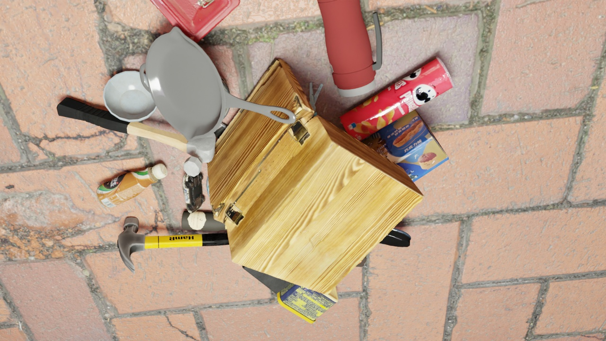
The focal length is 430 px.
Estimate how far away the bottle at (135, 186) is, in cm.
99.0
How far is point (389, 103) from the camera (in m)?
0.86
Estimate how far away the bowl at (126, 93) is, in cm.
87.8
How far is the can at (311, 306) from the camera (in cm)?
118.2
